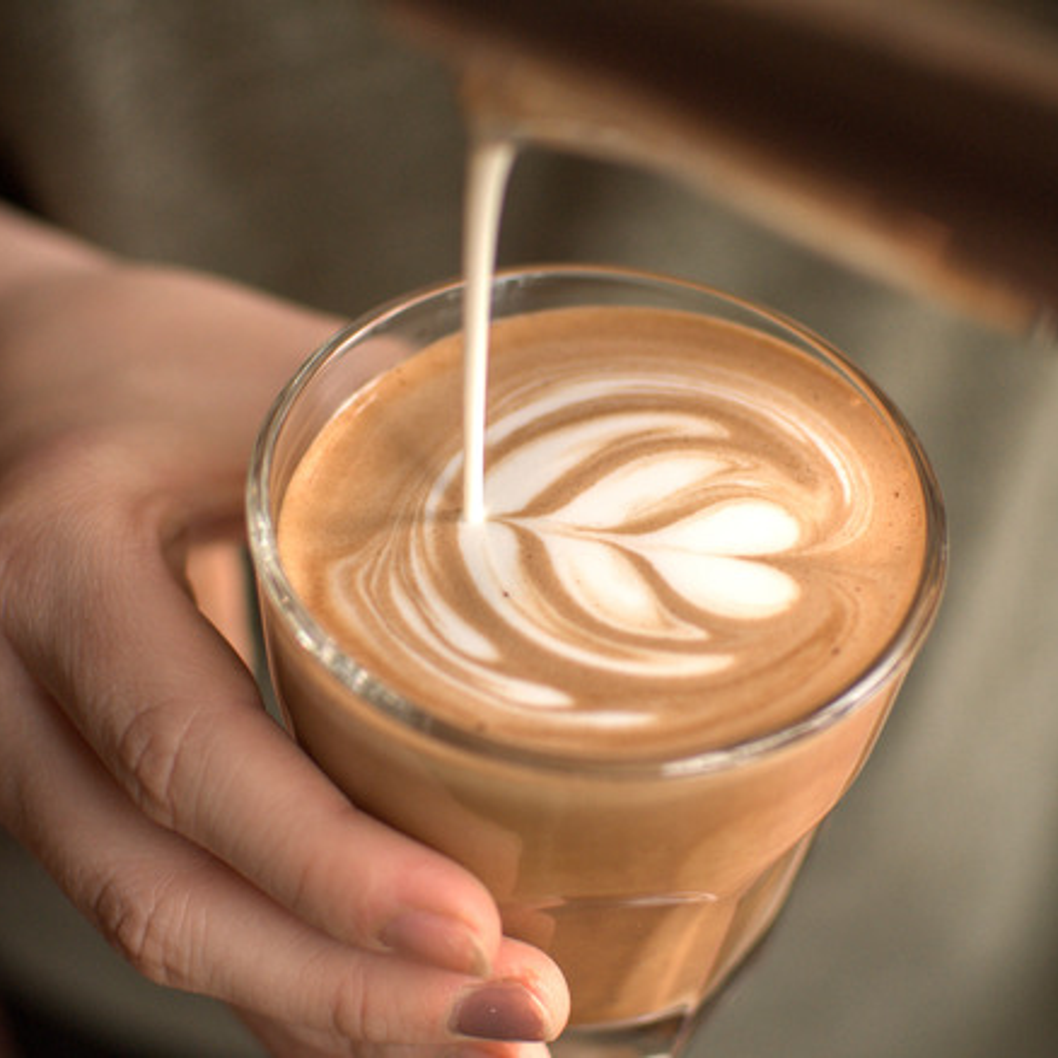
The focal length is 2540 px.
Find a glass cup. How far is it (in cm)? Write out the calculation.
Location: (547, 812)
Opposite edges: (365, 320), (713, 986)
Span in pixels = √((713 − 365)² + (986 − 320)²) = 751 px
Physical span ≈ 9.3 cm
Distance = focal length × physical span ÷ span in pixels = 2540 × 9.3 ÷ 751 = 31.5 cm
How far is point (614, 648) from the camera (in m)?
0.31
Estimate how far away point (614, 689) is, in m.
0.31
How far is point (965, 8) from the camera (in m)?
0.25
